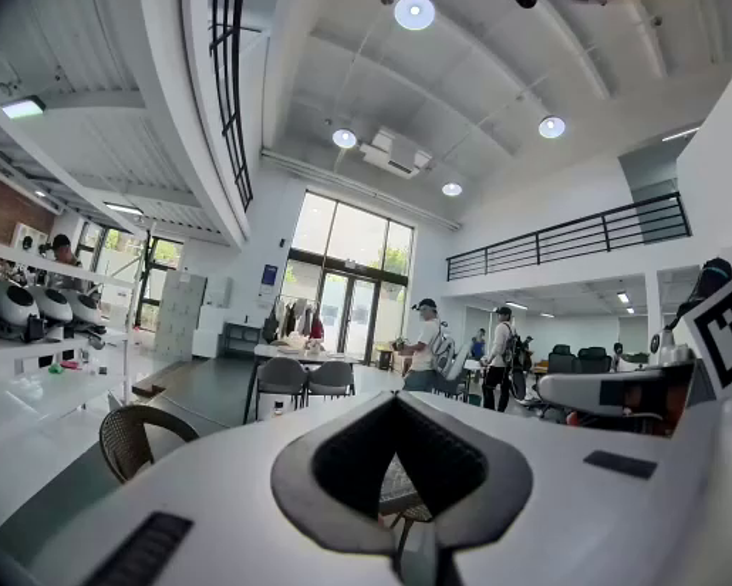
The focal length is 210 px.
Point 263,290 sits 472 centimeters from the camera.
Point 380,352 and point 337,288 sit about 202 centimeters from each other.
Of the pair point 380,352 and point 445,216, the one farther out is point 445,216.
The actual distance between point 553,150 and point 550,275 is close to 307 centimeters.
Point 550,275 has a depth from the camera of 333 centimeters.
As the crow flies, point 445,216 to point 263,290 is 577 centimeters.
When point 553,150 and point 277,152 are compared by camera distance, the farther is point 277,152.
The photo places point 337,288 at a depth of 560 centimeters.
